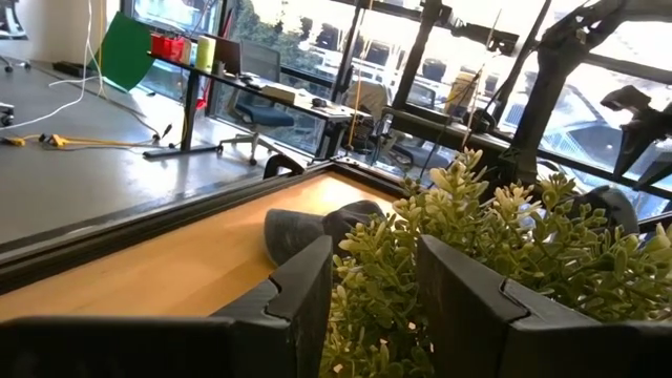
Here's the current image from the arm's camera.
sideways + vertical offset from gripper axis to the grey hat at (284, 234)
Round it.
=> Left 8 centimetres; down 13 centimetres.
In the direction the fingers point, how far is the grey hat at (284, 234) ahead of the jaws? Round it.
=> 27 centimetres.
